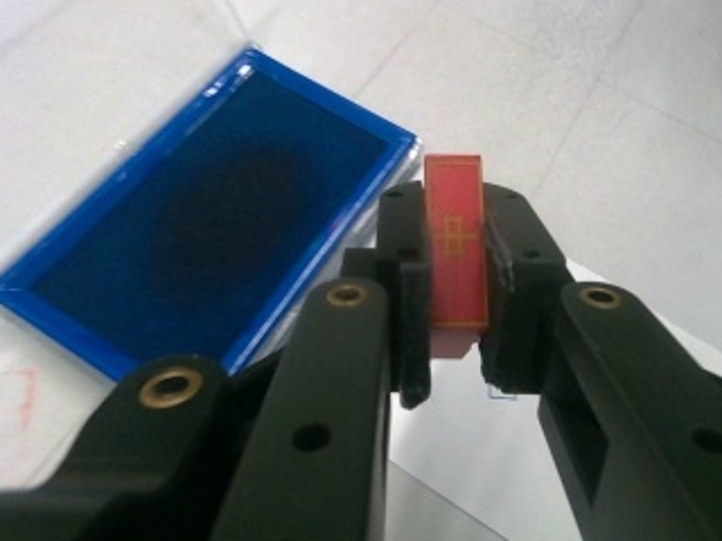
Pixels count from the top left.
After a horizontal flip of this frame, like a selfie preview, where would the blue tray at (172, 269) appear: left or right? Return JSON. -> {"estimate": "right"}
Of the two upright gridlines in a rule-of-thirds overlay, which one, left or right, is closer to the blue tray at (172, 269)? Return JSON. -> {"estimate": "left"}
